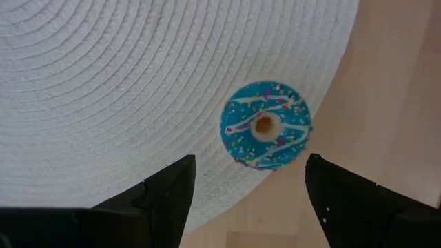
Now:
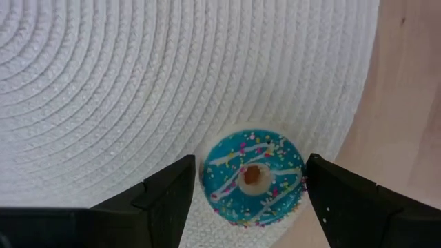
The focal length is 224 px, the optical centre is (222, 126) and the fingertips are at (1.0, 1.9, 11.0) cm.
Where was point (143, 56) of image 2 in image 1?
[143, 10]
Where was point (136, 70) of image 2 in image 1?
[137, 22]
